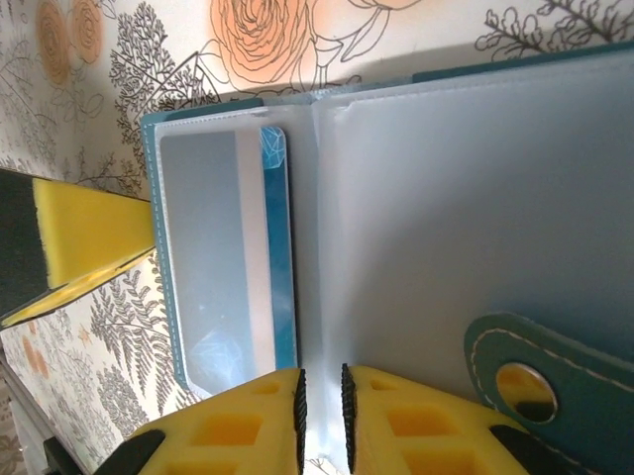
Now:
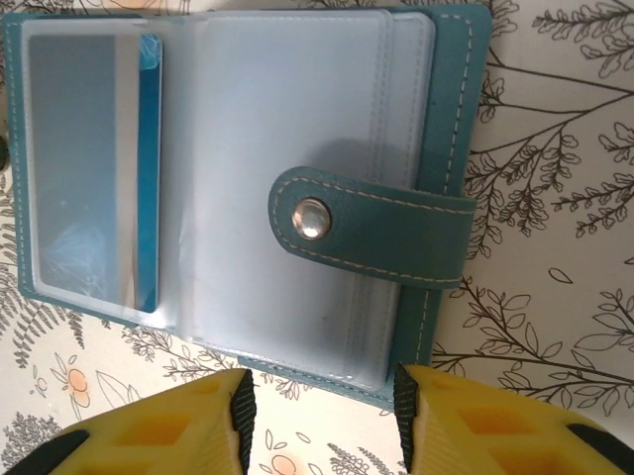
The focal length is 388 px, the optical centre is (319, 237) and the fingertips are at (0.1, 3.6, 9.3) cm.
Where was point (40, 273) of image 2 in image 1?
[188, 373]
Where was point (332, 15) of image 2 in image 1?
[554, 73]
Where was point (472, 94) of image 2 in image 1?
out of view
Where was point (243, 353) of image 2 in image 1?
out of view
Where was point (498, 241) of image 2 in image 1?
out of view
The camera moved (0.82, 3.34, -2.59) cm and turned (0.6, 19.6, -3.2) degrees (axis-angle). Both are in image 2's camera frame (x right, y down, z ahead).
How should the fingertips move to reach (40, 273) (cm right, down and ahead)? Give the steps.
In image 1: (188, 373)
Lens distortion: small
With the camera's turn undone = (188, 373) rotated by (-0.6, -19.6, 3.2) degrees = (2, 394)
Disparity in y = 394 - 273 = 121 px
Pixels from centre = 394 - 237 = 157 px
Depth = (focal length * move down - pixels from centre * move ahead) / disparity = (388 * 3.34 - 157 * (-2.59)) / 121 = (1295.92 - (-406.63)) / 121 = 1702.55 / 121 = 14.1 cm
Right of the camera ~ -10.3 cm
Down from the camera ~ 1.3 cm
From the fingertips = (right, down, depth) - fingertips = (-10.3, 1.3, 14.1) - (0.1, 3.6, 9.3) = (-10.4, -2.3, 4.8) cm
Would the fingertips close on that exact spot? no
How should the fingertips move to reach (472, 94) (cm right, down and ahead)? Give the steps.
In image 1: out of view, so can't triangulate
Depth by eye ~ 8.6 cm
Right of the camera = (x - centre x) * depth / focal length = (472 - 319) * 8.6 / 388 = 3.4 cm
Down from the camera = (y - centre y) * depth / focal length = (94 - 237) * 8.6 / 388 = -3.2 cm
From the fingertips = (right, down, depth) - fingertips = (3.4, -3.2, 8.6) - (0.1, 3.6, 9.3) = (3.3, -6.8, -0.7) cm
Would the fingertips close on that exact spot? no
